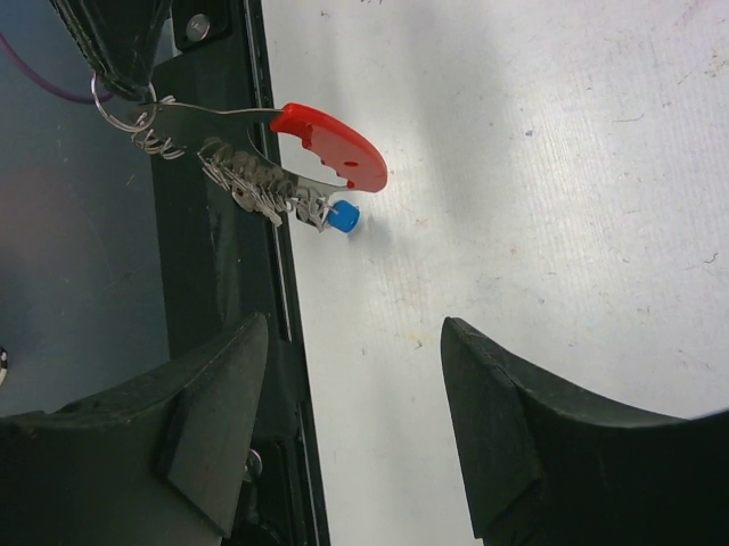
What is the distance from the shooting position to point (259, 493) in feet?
1.327

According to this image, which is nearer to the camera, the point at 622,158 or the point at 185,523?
the point at 185,523

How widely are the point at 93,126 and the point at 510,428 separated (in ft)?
1.963

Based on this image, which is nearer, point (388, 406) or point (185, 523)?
point (185, 523)

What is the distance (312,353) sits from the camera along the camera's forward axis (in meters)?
0.407

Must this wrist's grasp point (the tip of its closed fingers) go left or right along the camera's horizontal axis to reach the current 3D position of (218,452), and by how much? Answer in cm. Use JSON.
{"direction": "left", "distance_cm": 3.0}

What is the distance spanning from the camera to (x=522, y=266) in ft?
1.139

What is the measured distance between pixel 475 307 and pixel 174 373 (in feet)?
0.965

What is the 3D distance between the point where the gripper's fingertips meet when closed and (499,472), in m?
0.069

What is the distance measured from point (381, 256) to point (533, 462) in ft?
1.046

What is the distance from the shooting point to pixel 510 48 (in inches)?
14.20

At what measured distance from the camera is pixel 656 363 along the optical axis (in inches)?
12.24

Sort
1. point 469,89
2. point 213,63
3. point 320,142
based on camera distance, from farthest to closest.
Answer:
point 213,63, point 469,89, point 320,142

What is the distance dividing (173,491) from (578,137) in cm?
35.6

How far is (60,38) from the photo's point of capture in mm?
549

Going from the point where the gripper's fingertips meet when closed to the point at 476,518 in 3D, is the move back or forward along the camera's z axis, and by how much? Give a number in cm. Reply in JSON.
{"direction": "back", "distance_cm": 4.1}

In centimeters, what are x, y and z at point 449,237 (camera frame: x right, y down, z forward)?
(7.2, -2.8, 36.9)

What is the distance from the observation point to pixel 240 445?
0.121m

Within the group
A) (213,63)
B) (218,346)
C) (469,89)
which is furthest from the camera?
(213,63)

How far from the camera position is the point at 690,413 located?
30.2 centimetres

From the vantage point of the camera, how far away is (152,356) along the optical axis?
1.556ft

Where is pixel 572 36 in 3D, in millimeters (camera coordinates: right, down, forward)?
(163, -182, 344)

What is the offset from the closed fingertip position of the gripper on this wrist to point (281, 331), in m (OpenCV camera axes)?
(-0.073, 0.038, 0.274)

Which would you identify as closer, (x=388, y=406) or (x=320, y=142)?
(x=320, y=142)

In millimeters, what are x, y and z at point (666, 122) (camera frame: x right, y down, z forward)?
(219, -107, 318)

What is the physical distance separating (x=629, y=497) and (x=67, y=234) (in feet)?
2.031

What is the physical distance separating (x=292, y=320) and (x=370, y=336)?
80mm
